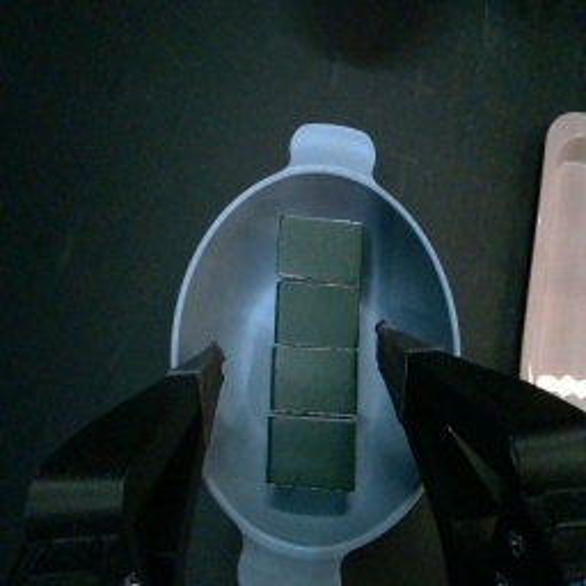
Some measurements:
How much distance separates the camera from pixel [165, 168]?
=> about 24.0 centimetres
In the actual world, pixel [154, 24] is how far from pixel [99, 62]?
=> about 4.5 centimetres
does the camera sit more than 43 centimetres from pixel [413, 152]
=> no
